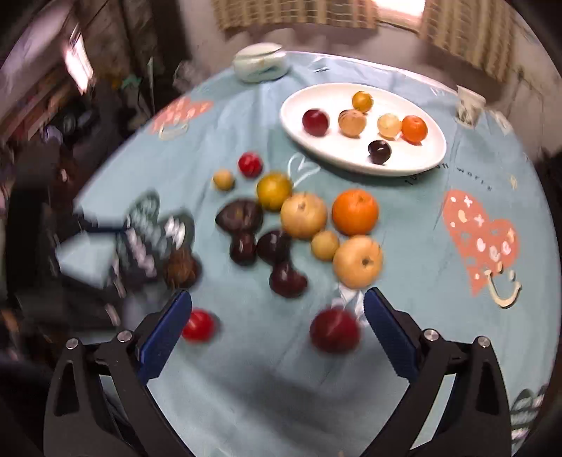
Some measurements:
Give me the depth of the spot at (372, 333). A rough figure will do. 16 centimetres.
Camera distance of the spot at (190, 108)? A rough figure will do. 38 centimetres.
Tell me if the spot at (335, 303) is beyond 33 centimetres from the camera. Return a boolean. False
